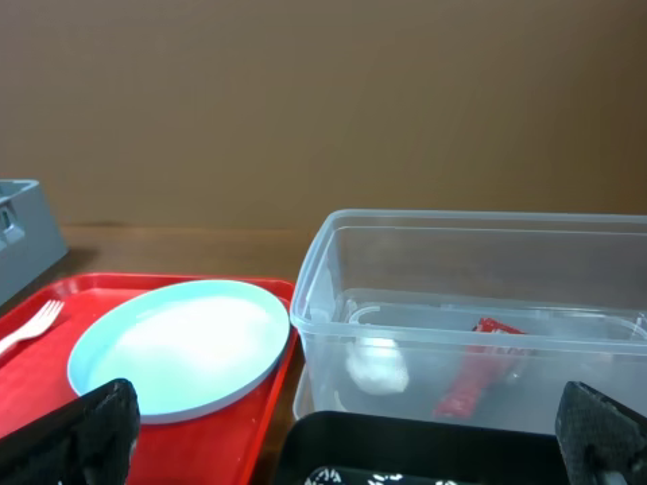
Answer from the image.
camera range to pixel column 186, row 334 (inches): 16.4
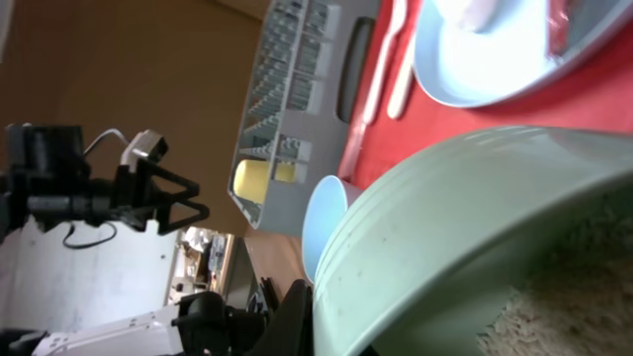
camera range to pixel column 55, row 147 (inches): 15.1
